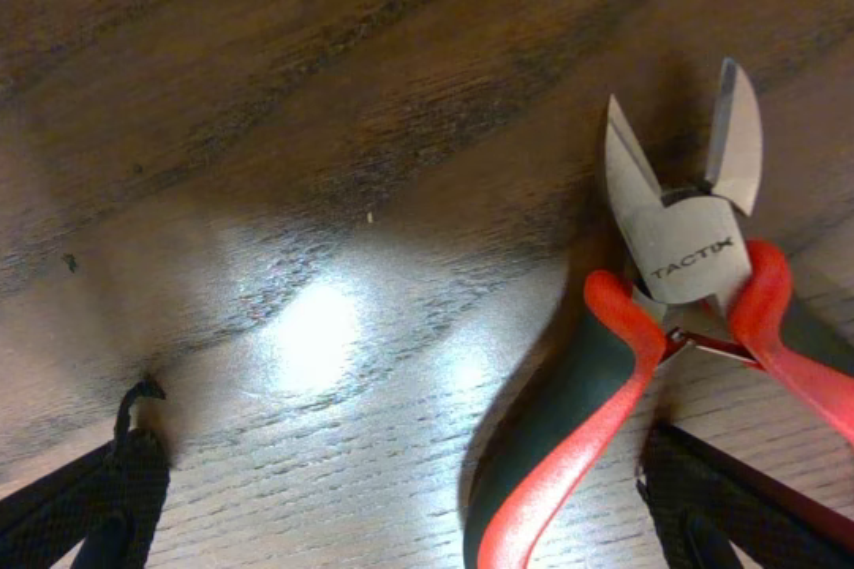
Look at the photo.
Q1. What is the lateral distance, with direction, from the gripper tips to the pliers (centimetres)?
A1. 3.9 centimeters right

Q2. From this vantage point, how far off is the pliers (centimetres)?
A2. 6.5 centimeters

